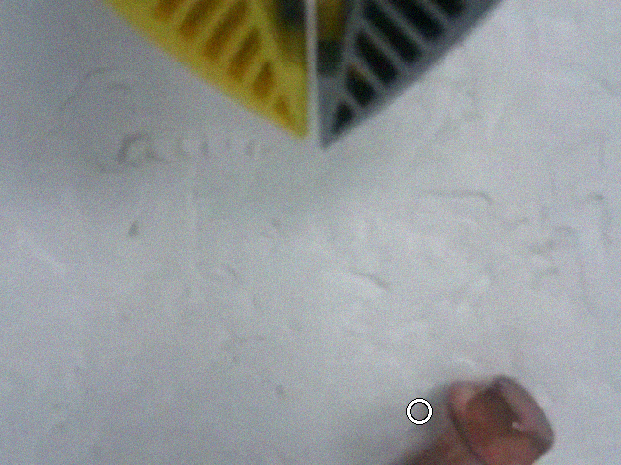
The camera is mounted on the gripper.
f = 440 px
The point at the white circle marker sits 15 centimetres from the camera.
